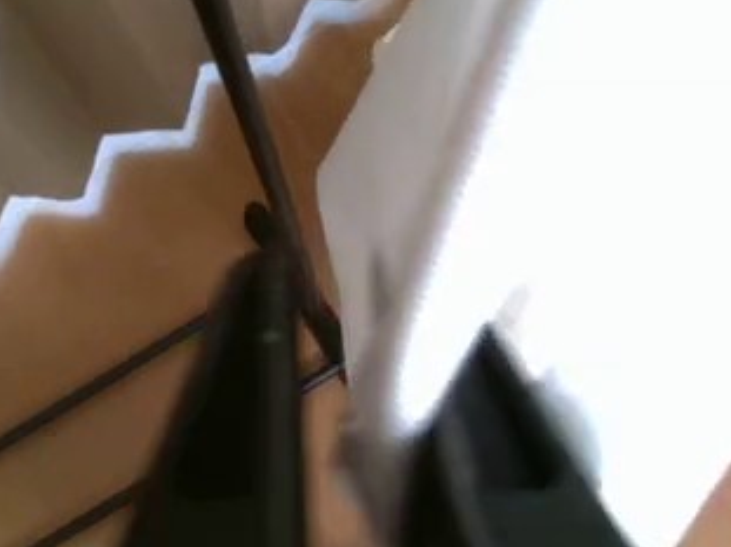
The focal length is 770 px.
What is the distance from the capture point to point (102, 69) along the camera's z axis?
1048mm

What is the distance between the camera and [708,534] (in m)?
1.010

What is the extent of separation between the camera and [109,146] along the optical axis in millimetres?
1239

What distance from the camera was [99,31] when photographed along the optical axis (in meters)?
0.959

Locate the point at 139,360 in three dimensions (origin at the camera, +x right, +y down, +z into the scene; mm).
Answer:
(-335, 127, 1105)

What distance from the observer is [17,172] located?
1.097 metres

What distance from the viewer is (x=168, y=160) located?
4.035 ft

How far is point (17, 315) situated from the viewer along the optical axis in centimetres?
114.0

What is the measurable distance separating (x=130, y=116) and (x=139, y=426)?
48.1 cm

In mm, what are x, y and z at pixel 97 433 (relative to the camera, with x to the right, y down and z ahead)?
(-390, 231, 1074)

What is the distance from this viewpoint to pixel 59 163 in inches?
43.76

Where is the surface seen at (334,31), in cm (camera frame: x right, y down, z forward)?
(-5.7, -40.7, 130.9)

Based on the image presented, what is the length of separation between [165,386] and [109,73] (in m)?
0.455

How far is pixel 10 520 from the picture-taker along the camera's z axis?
1034mm
